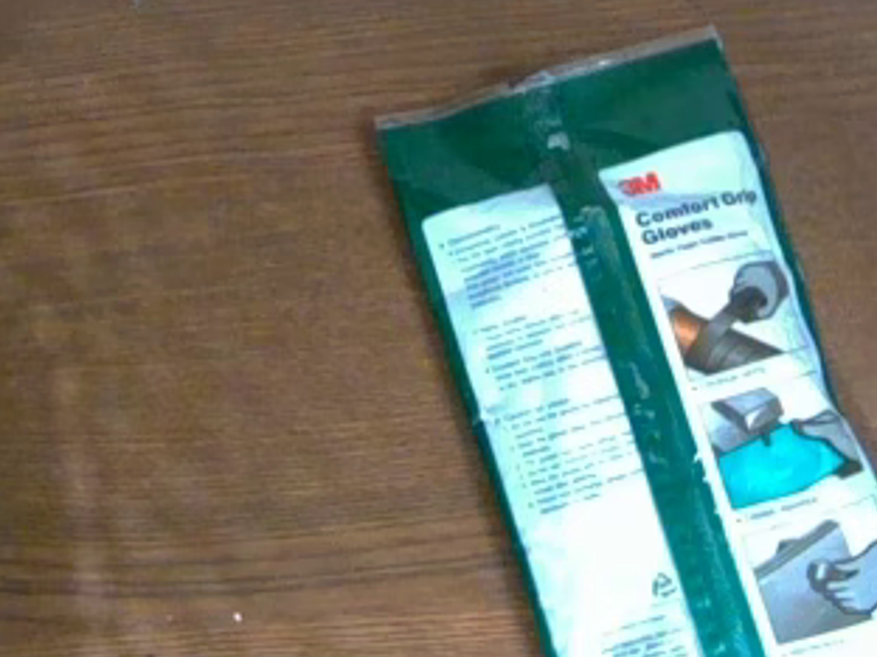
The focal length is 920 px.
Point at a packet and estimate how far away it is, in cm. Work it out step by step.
Location: (698, 506)
Endpoints: (506, 510), (836, 406)
Apparent size = √((836 − 506)² + (510 − 406)²) = 346 px
Physical size ≈ 12.5 cm
Distance = focal length × physical size / apparent size = 920 × 12.5 / 346 = 33.2 cm
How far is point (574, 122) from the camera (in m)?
0.356
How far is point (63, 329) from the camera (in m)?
0.368
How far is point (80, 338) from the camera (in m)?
0.367
